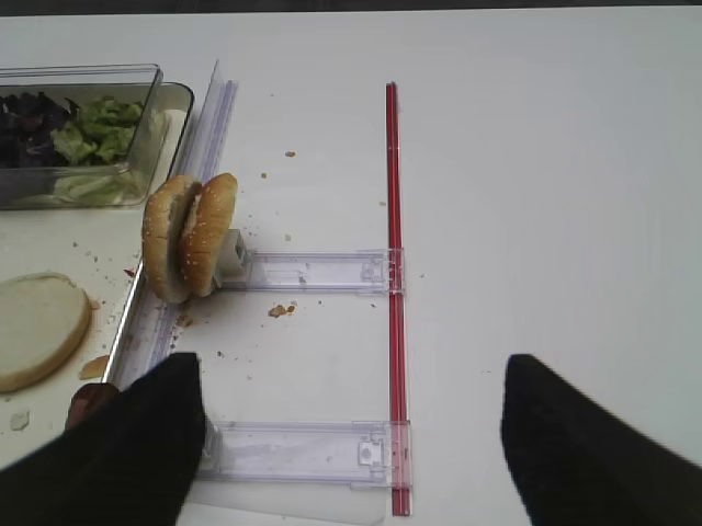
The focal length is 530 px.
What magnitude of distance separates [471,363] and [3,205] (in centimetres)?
40.2

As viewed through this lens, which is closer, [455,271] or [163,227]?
[163,227]

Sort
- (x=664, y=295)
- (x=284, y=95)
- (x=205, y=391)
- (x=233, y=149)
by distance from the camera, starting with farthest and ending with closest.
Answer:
(x=284, y=95) > (x=233, y=149) > (x=664, y=295) > (x=205, y=391)

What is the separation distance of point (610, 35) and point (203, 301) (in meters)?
0.511

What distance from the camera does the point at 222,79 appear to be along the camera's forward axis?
1.839 feet

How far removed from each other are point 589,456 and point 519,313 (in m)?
0.314

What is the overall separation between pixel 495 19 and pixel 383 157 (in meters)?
0.258

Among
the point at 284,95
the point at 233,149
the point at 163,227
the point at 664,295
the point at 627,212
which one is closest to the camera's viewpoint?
the point at 163,227

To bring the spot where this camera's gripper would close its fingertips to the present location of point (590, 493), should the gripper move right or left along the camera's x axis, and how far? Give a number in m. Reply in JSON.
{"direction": "right", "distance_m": 0.035}

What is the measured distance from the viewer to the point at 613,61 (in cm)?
55.7

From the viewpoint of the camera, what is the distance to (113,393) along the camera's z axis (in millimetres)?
295

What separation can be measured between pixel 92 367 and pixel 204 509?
0.413 ft

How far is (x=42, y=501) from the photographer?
0.066 metres

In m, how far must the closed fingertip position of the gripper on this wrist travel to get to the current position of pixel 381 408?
0.236

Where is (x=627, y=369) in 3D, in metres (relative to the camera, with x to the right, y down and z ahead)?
(0.180, 0.081, 0.355)

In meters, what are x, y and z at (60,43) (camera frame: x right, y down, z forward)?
(-0.332, -0.230, 0.612)

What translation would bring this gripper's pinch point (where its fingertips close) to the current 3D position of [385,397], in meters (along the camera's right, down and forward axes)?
(0.021, 0.065, 0.229)

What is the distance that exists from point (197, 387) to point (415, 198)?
0.356 metres

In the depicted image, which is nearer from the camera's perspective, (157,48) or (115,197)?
(115,197)

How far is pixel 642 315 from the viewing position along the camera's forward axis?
1.243 feet

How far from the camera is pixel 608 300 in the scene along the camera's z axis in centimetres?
38.7

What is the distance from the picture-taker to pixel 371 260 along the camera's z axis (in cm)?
41.5

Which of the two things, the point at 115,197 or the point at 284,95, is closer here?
the point at 115,197

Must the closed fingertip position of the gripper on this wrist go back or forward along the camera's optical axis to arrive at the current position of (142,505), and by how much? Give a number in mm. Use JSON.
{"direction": "back", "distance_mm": 30}

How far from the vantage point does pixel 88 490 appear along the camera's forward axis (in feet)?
0.235

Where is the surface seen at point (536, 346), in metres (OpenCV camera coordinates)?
(0.125, 0.069, 0.367)

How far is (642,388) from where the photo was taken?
0.347 m
